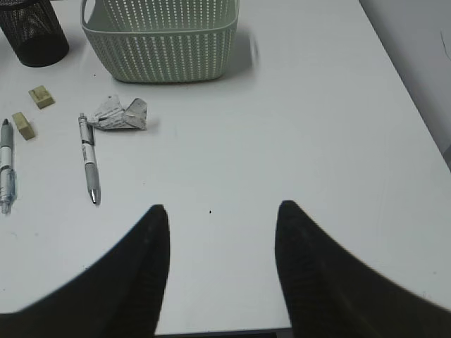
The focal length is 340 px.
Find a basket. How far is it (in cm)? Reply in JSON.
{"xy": [163, 39], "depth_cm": 43.1}
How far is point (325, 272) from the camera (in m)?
0.077
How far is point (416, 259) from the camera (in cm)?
33.6
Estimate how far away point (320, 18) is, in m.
0.599
